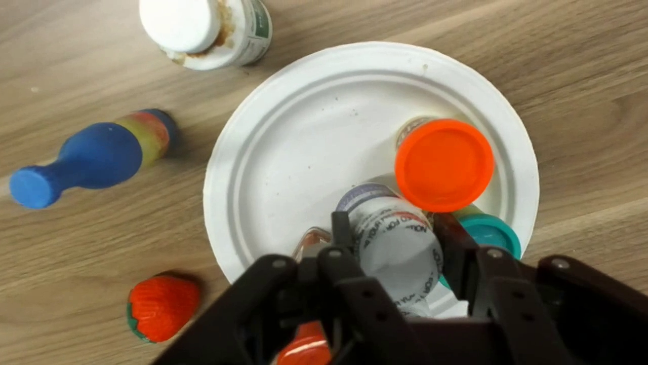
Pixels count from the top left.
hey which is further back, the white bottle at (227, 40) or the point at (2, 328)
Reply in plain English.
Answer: I'd go with the point at (2, 328).
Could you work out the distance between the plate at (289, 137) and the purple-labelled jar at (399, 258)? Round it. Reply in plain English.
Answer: approx 12 centimetres
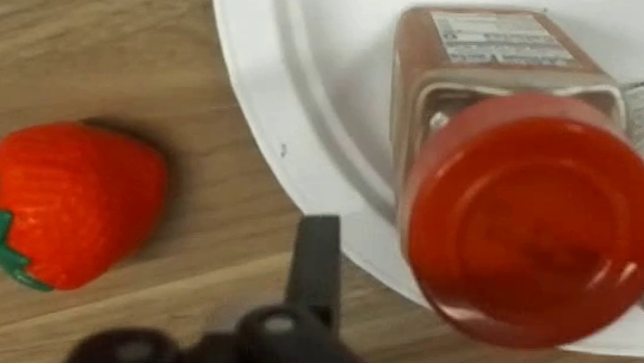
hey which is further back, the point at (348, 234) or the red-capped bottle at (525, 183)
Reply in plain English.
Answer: I'd go with the point at (348, 234).
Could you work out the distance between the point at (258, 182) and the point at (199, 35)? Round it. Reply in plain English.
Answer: approx 5 centimetres
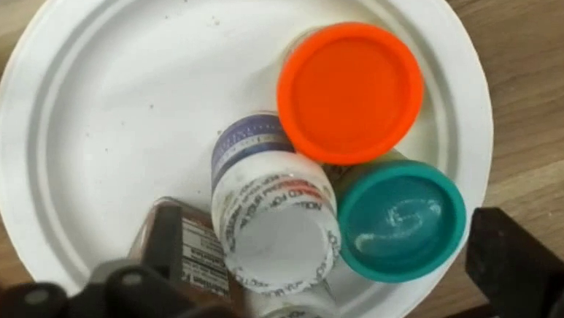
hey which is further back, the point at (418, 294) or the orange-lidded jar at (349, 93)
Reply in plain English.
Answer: I'd go with the point at (418, 294).
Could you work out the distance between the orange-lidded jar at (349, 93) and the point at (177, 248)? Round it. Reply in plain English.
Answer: approx 9 centimetres
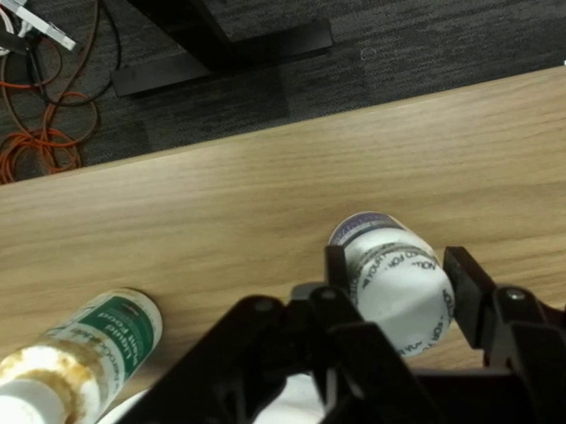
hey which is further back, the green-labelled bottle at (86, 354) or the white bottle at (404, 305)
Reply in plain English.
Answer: I'd go with the green-labelled bottle.
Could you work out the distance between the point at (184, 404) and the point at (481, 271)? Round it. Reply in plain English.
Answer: approx 10 centimetres
